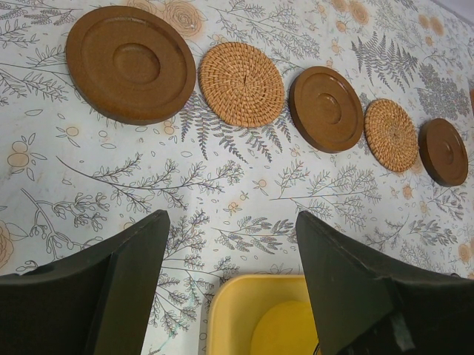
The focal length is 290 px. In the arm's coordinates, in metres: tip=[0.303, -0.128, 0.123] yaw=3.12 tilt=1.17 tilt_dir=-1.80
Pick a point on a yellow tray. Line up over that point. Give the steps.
Yellow tray: at (246, 297)
Going straight down, the gripper lands at: (175, 231)
Gap right in the image ≈ 0.067 m
Gap up in the image ≈ -0.058 m
Image right, in the arm's axes = (cos(yaw), sin(yaw)) = (cos(3.12), sin(3.12)) = (-1.000, 0.022)
Image up, in the arm's axes = (-sin(yaw), cos(yaw)) = (-0.022, -1.000)
Move = gap right · image right + gap up · image up = 0.067 · (-1.000, 0.022) + (-0.058) · (-0.022, -1.000) = (-0.066, 0.059) m
Target = tip + move = (0.303, -0.128) + (-0.066, 0.059) = (0.237, -0.069) m
Distance to move = √((-0.066)² + 0.059²) = 0.089 m
Lined up before the move (within 0.02 m)? 0.089 ≥ 0.02, so no
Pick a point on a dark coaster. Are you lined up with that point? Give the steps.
Dark coaster: at (132, 68)
Going straight down, the gripper lands at: (175, 231)
Gap right in the image ≈ -0.048 m
Gap up in the image ≈ 0.140 m
Image right, in the arm's axes = (cos(yaw), sin(yaw)) = (cos(3.12), sin(3.12)) = (-1.000, 0.022)
Image up, in the arm's axes = (-sin(yaw), cos(yaw)) = (-0.022, -1.000)
Move = gap right · image right + gap up · image up = -0.048 · (-1.000, 0.022) + 0.140 · (-0.022, -1.000) = (0.045, -0.141) m
Target = tip + move = (0.303, -0.128) + (0.045, -0.141) = (0.348, -0.269) m
Distance to move = √(0.045² + (-0.141)²) = 0.148 m
Lined up (within 0.02 m)? 0.148 ≥ 0.02, so no
